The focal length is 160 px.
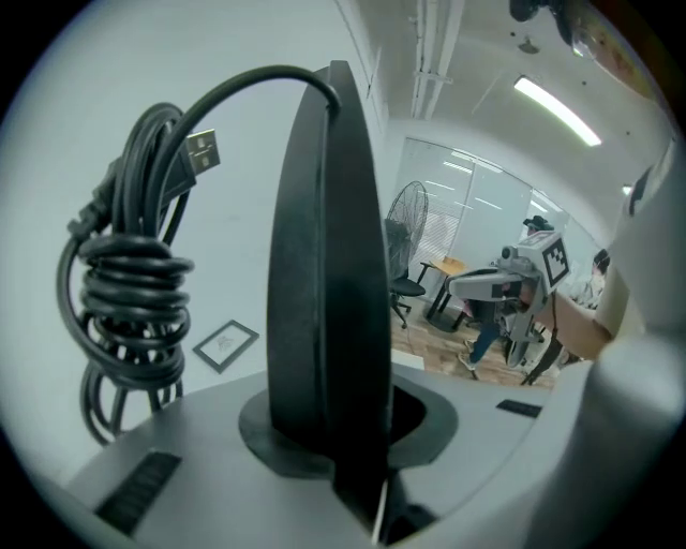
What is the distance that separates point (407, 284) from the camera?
172.5 centimetres

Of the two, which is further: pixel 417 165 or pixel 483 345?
pixel 417 165

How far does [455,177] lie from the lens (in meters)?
1.790

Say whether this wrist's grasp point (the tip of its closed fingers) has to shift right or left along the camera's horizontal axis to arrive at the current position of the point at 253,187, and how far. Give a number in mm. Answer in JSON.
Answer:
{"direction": "left", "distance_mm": 244}

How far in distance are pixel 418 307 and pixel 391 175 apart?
193.7 centimetres

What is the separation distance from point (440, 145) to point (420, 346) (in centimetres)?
260.7

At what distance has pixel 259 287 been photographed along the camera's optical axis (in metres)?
0.526

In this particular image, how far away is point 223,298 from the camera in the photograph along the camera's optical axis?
37.9 cm

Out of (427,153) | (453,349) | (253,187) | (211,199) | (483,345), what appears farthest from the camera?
(427,153)

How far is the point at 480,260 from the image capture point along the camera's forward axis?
6.578ft

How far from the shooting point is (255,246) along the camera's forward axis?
1.471 feet

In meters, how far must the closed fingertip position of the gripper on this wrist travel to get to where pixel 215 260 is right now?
0.390

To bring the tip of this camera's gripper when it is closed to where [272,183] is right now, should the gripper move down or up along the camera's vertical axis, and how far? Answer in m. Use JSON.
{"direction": "up", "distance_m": 0.329}

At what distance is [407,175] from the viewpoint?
1.986m

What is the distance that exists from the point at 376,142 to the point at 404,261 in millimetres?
1387

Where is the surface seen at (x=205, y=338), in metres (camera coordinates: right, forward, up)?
(-0.365, 0.338, -0.169)

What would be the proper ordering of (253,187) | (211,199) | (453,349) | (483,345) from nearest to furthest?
(211,199) < (253,187) < (483,345) < (453,349)

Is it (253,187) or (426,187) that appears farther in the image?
(426,187)

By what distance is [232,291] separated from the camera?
404 millimetres

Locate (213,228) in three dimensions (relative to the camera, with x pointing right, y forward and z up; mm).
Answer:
(-288, 299, 103)

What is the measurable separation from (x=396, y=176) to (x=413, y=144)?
0.547 m

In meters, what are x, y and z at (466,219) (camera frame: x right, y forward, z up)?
(1.778, 1.919, 0.799)

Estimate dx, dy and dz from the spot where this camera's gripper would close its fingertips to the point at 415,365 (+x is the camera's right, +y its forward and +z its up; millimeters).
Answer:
(209, 312, -216)

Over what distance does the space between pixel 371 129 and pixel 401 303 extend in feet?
6.372

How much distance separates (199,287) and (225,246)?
0.385 feet

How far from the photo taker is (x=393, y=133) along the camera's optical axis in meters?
1.809

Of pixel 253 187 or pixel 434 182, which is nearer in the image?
pixel 253 187
